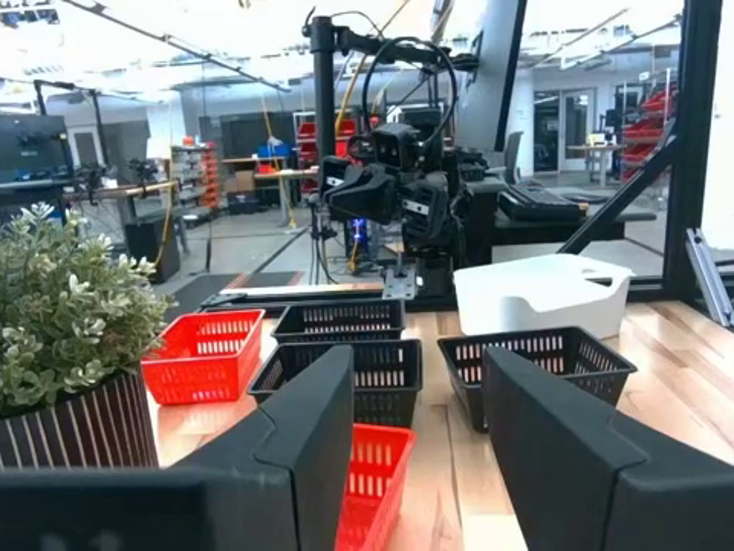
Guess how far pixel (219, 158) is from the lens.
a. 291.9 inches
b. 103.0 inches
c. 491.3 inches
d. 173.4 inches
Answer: d. 173.4 inches
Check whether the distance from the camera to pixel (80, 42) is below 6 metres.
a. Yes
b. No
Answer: a. Yes
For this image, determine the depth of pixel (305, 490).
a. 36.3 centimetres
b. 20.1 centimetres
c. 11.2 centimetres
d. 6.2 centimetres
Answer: d. 6.2 centimetres
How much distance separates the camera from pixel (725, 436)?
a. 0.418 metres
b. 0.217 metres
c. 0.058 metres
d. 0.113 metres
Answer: a. 0.418 metres
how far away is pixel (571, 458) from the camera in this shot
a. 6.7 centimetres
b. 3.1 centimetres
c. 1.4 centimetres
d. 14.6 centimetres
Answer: a. 6.7 centimetres
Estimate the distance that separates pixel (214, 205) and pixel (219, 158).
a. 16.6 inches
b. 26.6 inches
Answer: a. 16.6 inches
